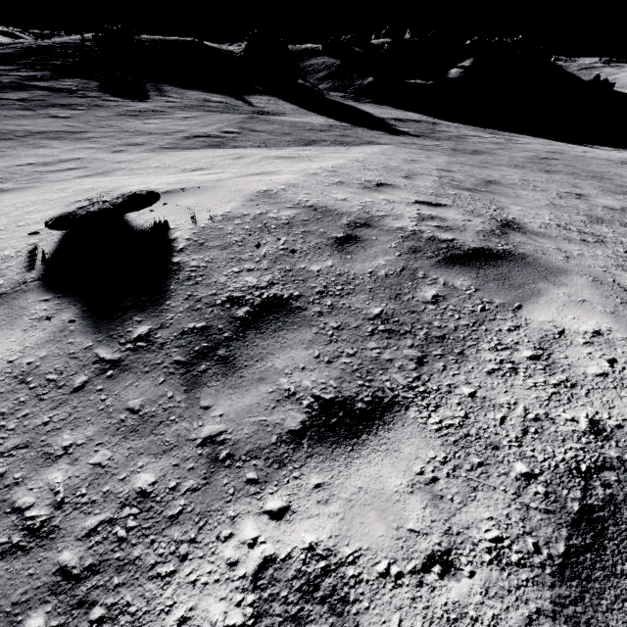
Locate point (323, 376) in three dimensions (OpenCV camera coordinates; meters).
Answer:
(0.07, 0.41, 2.06)

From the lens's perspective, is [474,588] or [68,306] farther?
[68,306]

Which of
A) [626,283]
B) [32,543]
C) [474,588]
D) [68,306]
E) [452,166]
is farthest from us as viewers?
[452,166]

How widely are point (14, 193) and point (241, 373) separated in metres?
6.68

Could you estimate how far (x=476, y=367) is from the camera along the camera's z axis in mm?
2135

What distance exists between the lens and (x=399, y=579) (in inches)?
47.6

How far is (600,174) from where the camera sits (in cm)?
1130

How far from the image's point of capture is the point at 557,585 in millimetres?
1158

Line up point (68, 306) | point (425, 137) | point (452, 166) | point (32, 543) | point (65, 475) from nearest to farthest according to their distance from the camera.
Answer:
point (32, 543), point (65, 475), point (68, 306), point (452, 166), point (425, 137)

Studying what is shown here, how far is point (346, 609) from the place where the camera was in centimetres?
115

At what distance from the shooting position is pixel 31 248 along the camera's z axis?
10.9 feet

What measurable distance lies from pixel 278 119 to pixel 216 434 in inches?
610

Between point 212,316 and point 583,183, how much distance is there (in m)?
12.1

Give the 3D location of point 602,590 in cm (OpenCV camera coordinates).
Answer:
(105, 100, 114)

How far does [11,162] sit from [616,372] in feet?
39.9

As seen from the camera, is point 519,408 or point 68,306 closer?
point 519,408

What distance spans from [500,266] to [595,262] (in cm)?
139

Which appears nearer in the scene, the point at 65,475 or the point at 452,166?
the point at 65,475

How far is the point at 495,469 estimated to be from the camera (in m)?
1.54

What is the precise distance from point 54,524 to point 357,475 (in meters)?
1.39

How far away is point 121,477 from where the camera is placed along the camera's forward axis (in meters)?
1.54

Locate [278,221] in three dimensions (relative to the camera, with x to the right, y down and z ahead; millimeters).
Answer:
(-388, -1022, 3496)

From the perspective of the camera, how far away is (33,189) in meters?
5.77
